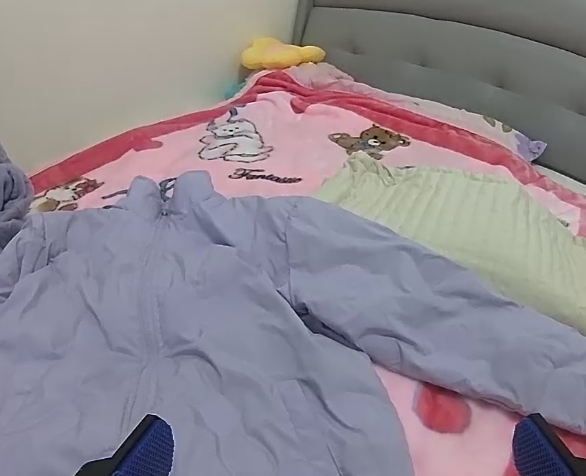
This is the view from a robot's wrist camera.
Out of pixel column 285, row 466 and pixel column 139, row 160, which is closer in?

Pixel column 285, row 466.

So how far away from us is pixel column 523, row 158 in this picture?

Approximately 114.0 cm.

Find the depth of pixel column 405, row 267.

Approximately 53.3 cm.

Range to pixel column 343, row 436?

Approximately 36.9 cm.

Which is the more faraway one, pixel column 204, row 308 or pixel column 167, row 29?

Pixel column 167, row 29.

Between pixel column 523, row 158 and pixel column 204, row 308, how far is it?

Approximately 108.0 cm.

